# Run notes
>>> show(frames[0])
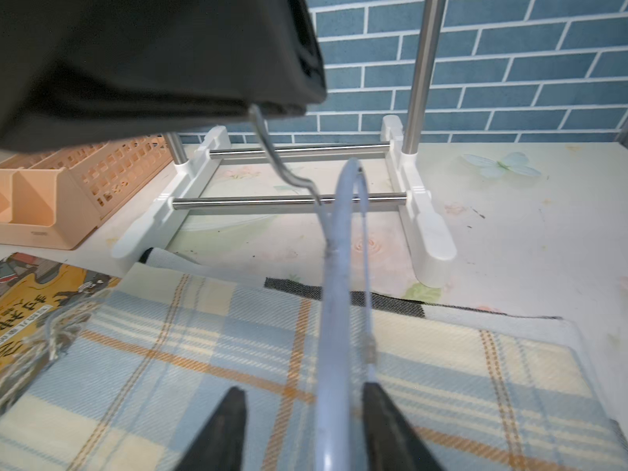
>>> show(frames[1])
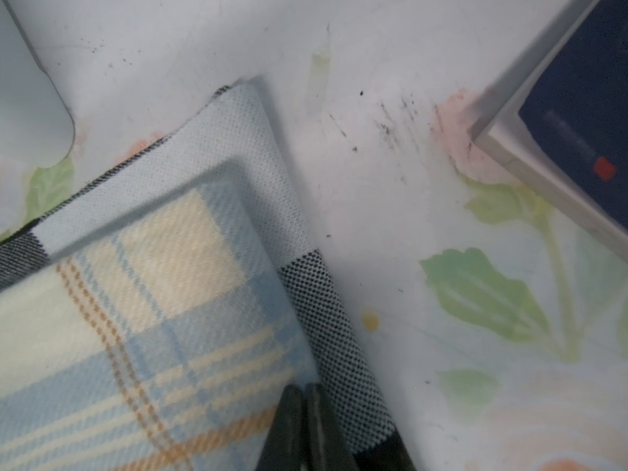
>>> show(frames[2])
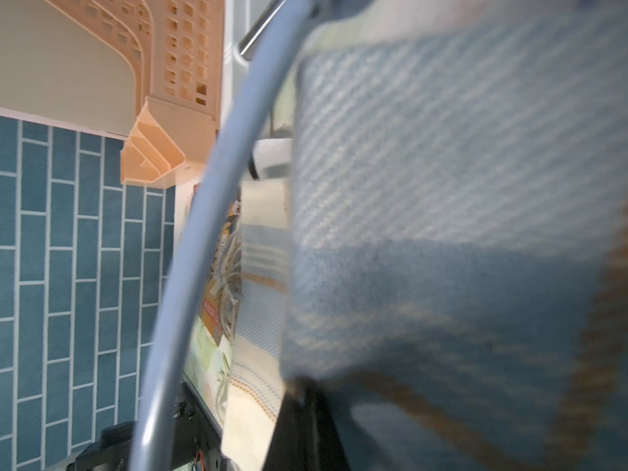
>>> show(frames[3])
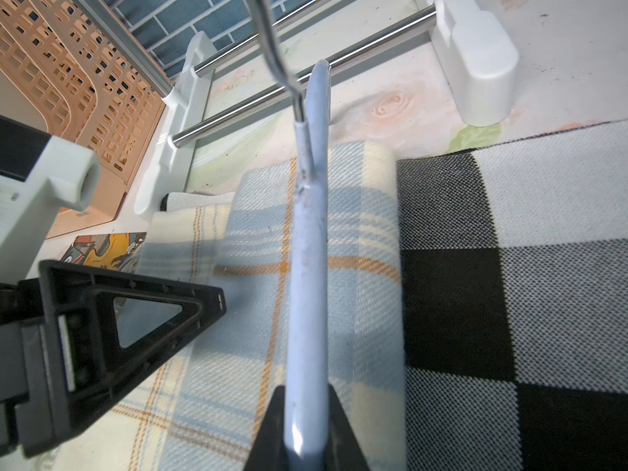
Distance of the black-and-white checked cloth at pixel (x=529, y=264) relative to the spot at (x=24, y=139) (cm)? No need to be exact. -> My estimate is 30 centimeters.
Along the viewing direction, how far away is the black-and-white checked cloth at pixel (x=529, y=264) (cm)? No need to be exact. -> Somewhere near 17 centimeters.
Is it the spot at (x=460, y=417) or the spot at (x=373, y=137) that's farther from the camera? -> It's the spot at (x=373, y=137).
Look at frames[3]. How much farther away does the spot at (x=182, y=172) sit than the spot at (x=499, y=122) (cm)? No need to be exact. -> That's about 13 centimeters.
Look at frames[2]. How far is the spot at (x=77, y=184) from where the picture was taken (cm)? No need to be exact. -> Roughly 52 centimeters from the viewpoint.
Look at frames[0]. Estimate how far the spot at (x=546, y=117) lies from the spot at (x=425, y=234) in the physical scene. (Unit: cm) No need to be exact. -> About 45 centimeters, straight-line.
